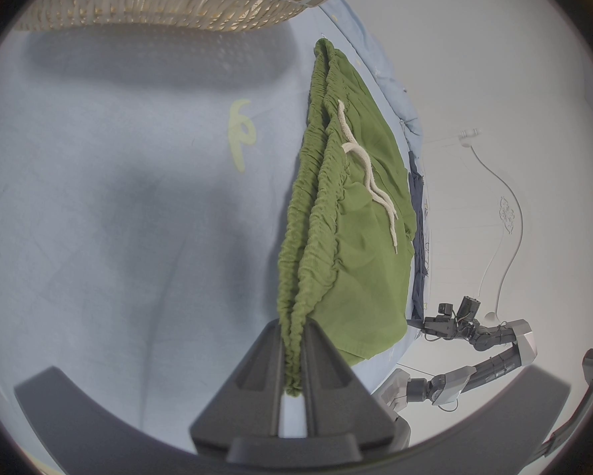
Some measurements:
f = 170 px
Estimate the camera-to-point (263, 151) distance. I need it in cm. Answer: Somewhere near 11 cm.
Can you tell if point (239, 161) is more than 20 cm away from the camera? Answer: no
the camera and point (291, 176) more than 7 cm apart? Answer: yes
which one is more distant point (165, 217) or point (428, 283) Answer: Point (428, 283), by depth.
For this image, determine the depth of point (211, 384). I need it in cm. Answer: Approximately 7 cm.
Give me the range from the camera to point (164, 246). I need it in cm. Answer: Maybe 7 cm.
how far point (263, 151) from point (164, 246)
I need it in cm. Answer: Just about 8 cm.
